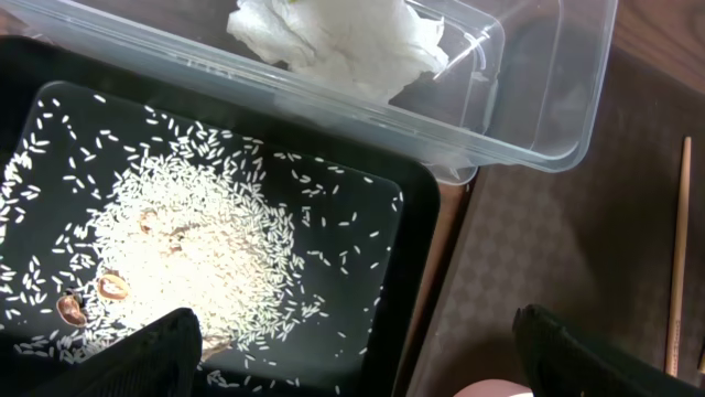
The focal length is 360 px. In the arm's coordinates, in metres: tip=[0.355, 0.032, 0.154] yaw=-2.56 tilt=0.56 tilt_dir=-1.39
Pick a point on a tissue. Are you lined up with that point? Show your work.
Tissue: pixel (358, 44)
Going straight down, the gripper lands at: (298, 258)
Gap right in the picture ≈ 0.033 m
Gap up in the picture ≈ 0.143 m
Picture right, in the arm's axes = (cos(yaw), sin(yaw)) = (cos(-2.56), sin(-2.56)) = (-0.836, -0.549)
Picture up, in the arm's axes = (-sin(yaw), cos(yaw)) = (0.549, -0.836)
Move = gap right × picture right + gap up × picture up = 0.033 × (-0.836, -0.549) + 0.143 × (0.549, -0.836) = (0.051, -0.138) m
Goal = tip + move = (0.355, 0.032) + (0.051, -0.138) = (0.406, -0.106) m
Distance to move = √(0.051² + (-0.138)²) = 0.147 m
Lined up (within 0.02 m)? 0.147 ≥ 0.02, so no
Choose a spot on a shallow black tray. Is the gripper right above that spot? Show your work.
Shallow black tray: pixel (38, 65)
Going straight down, the gripper lands at: (298, 258)
Gap right in the picture ≈ -0.154 m
Gap up in the picture ≈ 0.115 m
Picture right, in the arm's axes = (cos(yaw), sin(yaw)) = (cos(-2.56), sin(-2.56)) = (-0.836, -0.549)
Picture up, in the arm's axes = (-sin(yaw), cos(yaw)) = (0.549, -0.836)
Move = gap right × picture right + gap up × picture up = -0.154 × (-0.836, -0.549) + 0.115 × (0.549, -0.836) = (0.192, -0.012) m
Goal = tip + move = (0.355, 0.032) + (0.192, -0.012) = (0.547, 0.020) m
Distance to move = √(0.192² + (-0.012)²) = 0.192 m
Lined up (within 0.02 m)? 0.192 ≥ 0.02, so no
